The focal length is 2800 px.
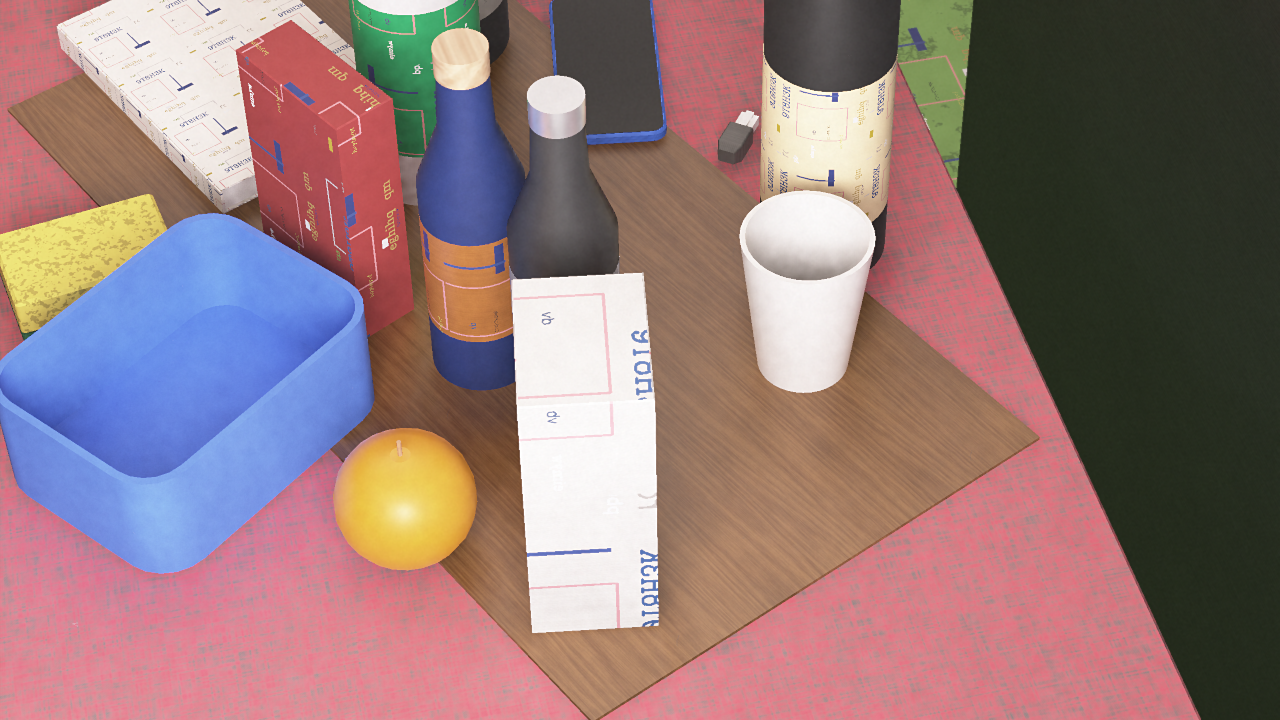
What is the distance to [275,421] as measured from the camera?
1.523m

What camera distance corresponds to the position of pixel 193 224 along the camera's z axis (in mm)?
1607

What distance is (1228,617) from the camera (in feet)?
6.329

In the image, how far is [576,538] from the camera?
1434mm

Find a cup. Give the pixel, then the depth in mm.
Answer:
(802,311), 1547 mm

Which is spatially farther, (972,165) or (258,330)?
(972,165)

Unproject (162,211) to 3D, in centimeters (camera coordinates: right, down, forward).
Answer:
(-29.3, -9.1, 172.0)

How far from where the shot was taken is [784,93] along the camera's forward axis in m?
1.574

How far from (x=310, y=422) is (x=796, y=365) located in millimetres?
275

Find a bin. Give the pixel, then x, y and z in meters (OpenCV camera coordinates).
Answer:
(182,386), at (-0.263, 0.015, 1.613)

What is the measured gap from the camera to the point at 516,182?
152.0 centimetres

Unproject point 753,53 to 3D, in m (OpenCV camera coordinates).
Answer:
(0.074, -0.199, 1.818)

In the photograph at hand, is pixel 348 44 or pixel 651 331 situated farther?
pixel 348 44

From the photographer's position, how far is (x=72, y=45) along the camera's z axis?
1807mm

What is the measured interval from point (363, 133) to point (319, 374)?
0.441ft

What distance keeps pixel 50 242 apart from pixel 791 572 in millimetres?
489

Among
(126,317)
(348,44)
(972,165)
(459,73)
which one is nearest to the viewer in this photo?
(459,73)

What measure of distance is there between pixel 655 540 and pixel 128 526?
11.33 inches

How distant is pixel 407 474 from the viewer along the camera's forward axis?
4.839ft
